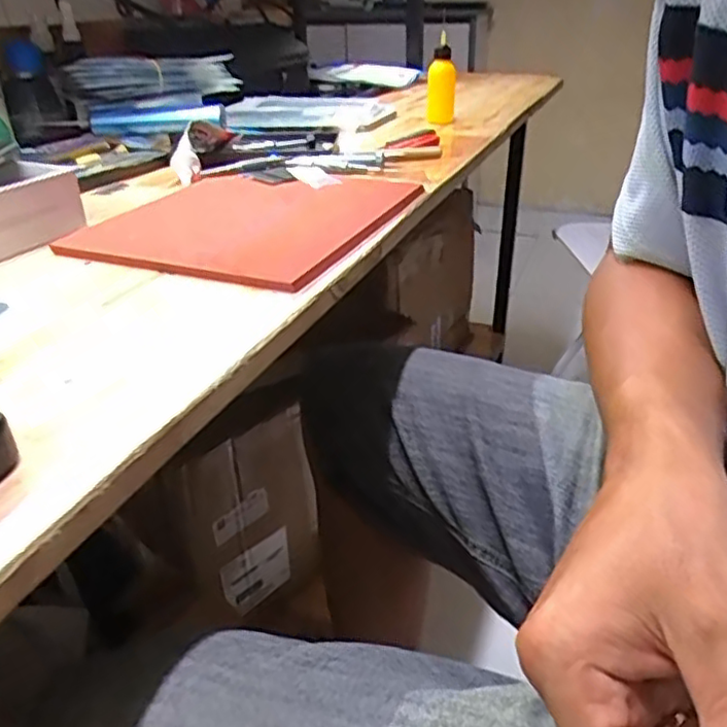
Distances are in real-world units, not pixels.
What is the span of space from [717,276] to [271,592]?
70.7cm

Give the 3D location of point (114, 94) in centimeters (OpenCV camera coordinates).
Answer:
(-25.6, -27.7, 69.3)

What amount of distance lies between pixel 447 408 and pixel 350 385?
0.08m

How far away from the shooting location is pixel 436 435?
532 millimetres

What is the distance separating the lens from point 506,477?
50.4 cm

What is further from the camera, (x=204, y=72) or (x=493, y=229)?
(x=493, y=229)

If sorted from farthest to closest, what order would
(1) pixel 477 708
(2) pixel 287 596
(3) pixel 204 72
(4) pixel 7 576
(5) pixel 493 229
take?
1. (5) pixel 493 229
2. (2) pixel 287 596
3. (3) pixel 204 72
4. (1) pixel 477 708
5. (4) pixel 7 576

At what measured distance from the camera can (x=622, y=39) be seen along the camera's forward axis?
1.77 meters

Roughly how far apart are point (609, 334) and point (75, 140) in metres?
0.61

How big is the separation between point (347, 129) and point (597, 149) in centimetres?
132.3

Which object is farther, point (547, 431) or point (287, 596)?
point (287, 596)

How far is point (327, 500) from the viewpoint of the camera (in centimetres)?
68.3

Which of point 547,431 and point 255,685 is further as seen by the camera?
point 547,431

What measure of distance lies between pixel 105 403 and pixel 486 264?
1.13 metres

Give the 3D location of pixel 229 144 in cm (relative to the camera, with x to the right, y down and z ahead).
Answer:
(-13.8, -22.4, 68.9)

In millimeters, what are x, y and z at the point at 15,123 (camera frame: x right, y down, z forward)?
(-349, -242, 676)

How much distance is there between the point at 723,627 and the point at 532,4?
201.3 cm

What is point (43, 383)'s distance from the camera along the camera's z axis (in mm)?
361

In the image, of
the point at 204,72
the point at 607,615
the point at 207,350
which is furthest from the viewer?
the point at 204,72

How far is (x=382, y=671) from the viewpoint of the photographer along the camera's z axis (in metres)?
0.32

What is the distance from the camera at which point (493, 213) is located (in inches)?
54.74

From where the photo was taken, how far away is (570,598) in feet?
0.66

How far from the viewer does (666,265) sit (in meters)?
0.36
